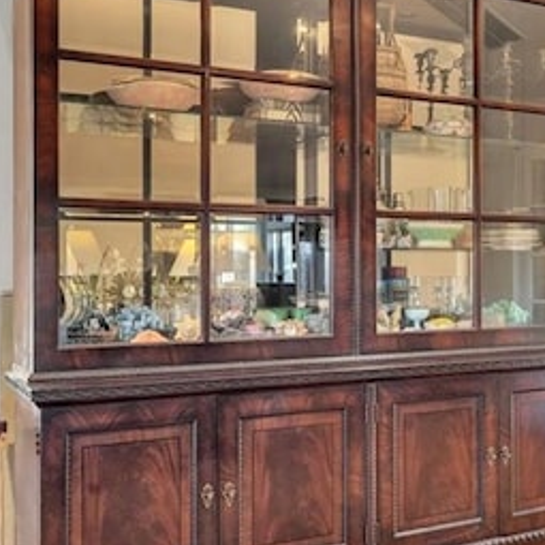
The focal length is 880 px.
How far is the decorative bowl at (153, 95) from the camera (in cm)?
297.7
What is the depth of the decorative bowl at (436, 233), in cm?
353.7
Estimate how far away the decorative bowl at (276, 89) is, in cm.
320.1
